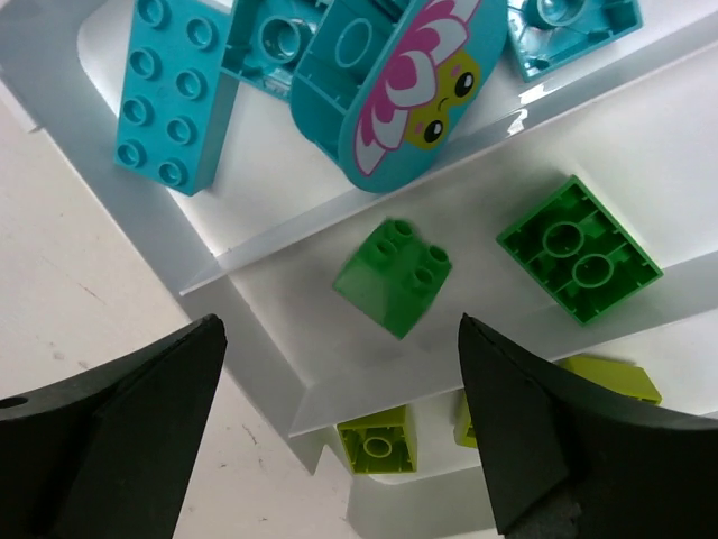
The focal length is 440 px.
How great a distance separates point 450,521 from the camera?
0.697ft

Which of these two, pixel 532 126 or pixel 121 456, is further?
pixel 532 126

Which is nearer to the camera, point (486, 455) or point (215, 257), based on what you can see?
point (486, 455)

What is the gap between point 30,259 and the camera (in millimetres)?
220

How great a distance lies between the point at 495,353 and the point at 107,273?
7.52 inches

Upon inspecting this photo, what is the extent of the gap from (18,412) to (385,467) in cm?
17.1

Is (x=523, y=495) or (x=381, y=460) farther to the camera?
(x=381, y=460)

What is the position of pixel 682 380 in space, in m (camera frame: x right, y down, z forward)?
(0.140, 0.045, 0.188)

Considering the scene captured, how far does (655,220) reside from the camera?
160 millimetres

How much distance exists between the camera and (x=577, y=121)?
149 millimetres

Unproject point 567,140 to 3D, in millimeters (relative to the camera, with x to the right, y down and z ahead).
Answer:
(72, -47, 152)

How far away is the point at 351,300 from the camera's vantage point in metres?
0.153

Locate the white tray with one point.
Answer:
(281, 249)

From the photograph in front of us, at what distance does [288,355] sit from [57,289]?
0.415 ft

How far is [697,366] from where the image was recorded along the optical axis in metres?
0.184

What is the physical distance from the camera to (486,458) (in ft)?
0.392

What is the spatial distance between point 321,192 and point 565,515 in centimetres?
13.5

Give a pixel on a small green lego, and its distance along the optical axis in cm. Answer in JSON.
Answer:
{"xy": [394, 275], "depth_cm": 14.8}

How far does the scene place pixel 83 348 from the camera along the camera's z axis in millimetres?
243
